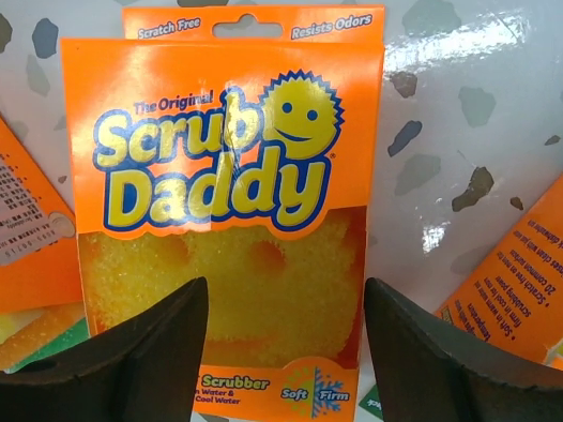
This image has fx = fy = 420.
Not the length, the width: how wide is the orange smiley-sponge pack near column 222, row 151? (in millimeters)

99 mm

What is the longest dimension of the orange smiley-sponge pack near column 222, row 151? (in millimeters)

154 mm

